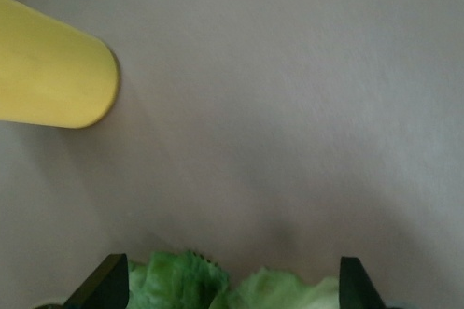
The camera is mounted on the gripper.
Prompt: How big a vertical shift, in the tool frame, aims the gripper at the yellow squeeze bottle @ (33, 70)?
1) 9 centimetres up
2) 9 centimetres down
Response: 1

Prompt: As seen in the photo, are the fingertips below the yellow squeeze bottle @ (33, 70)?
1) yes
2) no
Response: 1

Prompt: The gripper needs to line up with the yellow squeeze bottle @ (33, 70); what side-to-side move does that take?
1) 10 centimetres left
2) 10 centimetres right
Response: 1

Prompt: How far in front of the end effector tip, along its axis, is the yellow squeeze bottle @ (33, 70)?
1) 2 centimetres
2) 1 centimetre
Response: 1

